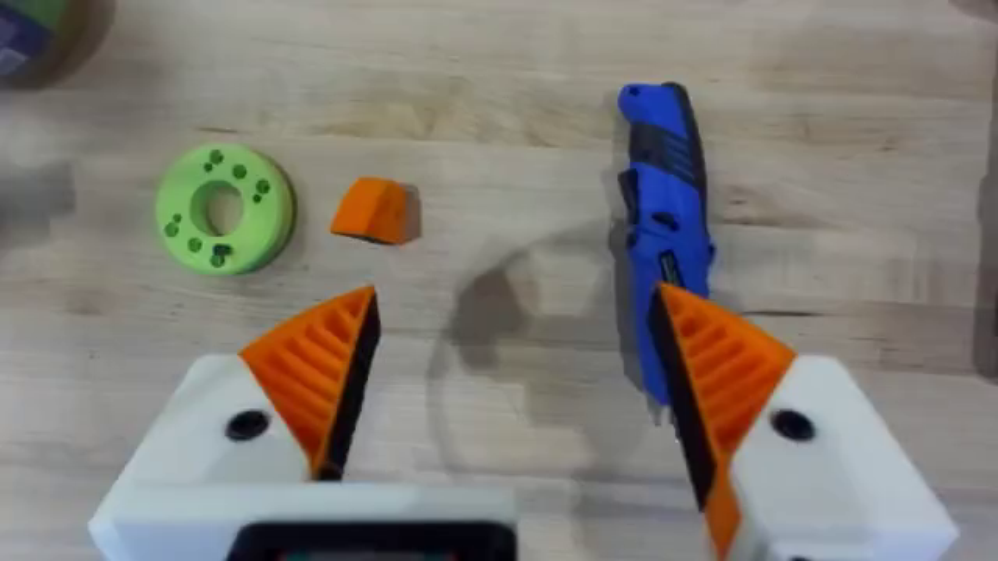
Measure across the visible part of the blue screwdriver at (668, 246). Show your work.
Real size ≈ 5.3 cm
Endpoints: (627, 250), (712, 243)
Apparent size = √((712 - 627)² + (250 - 243)²) = 85 px
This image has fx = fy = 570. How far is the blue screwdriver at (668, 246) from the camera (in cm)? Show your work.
Depth = focal length × real size / apparent size = 570 × 5.3 / 85 = 35.5 cm
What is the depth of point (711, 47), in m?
0.392
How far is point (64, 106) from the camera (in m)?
0.411
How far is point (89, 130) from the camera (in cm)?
41.0
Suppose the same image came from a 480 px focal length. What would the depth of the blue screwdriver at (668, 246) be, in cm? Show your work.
Depth = focal length × real size / apparent size = 480 × 5.3 / 85 = 29.9 cm
